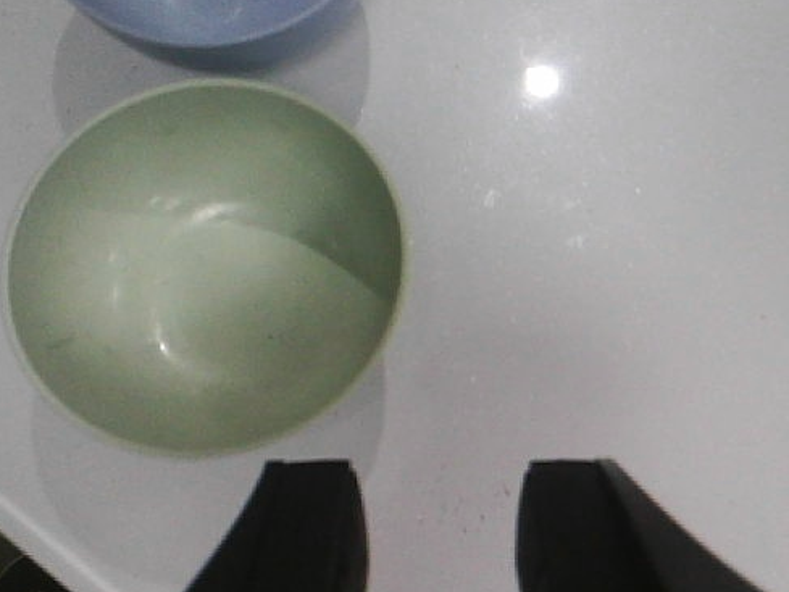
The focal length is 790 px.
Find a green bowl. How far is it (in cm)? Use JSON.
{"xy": [204, 276], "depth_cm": 30.6}
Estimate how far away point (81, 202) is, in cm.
27.9
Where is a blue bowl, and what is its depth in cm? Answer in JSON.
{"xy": [199, 2], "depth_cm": 35.0}
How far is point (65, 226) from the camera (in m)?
0.276
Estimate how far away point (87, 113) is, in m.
0.337
